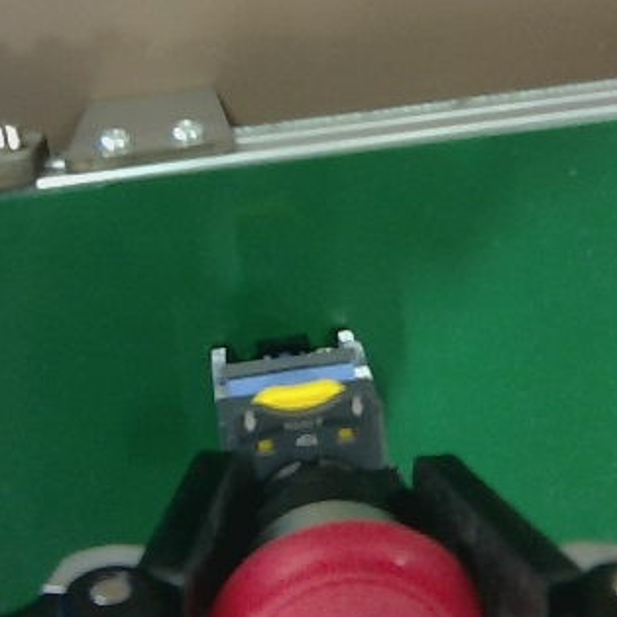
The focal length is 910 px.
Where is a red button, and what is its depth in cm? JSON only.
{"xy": [346, 582], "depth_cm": 11.3}
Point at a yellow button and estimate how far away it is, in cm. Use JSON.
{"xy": [293, 397], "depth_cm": 15.8}
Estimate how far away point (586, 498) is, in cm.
13.5
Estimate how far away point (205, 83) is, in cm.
24.6
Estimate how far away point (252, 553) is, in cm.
13.2
